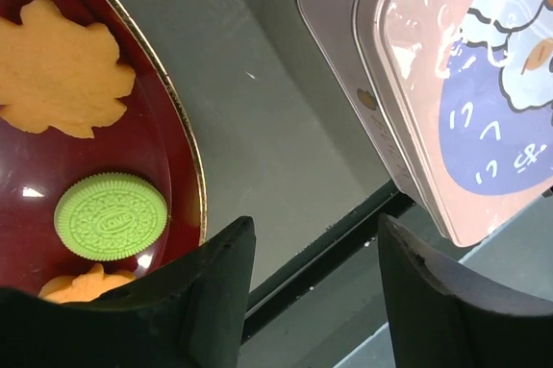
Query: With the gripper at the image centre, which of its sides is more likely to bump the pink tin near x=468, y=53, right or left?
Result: right
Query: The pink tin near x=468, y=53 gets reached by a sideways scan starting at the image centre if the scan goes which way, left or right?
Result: right
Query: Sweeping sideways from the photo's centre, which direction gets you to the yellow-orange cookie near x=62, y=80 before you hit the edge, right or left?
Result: left
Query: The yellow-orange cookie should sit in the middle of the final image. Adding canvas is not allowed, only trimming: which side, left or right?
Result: right
